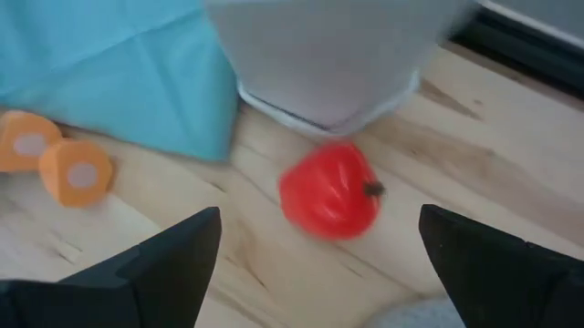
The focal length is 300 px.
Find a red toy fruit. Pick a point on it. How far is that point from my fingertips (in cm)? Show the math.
Where the fingertips would meet: at (321, 215), depth ≈ 10.9 cm
Red toy fruit: at (331, 189), depth ≈ 15.3 cm
Ahead = object depth - fingertip depth = 15.3 - 10.9 = 4.4 cm
Right of the fingertips ≈ 0.9 cm
Down from the fingertips ≈ -0.6 cm
Distance = √(ahead² + right² + down²) = √(4.4² + 0.9² + (-0.6)²) = 4.5 cm
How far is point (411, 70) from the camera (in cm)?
15.2
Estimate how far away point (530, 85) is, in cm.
21.0
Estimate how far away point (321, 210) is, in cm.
15.5
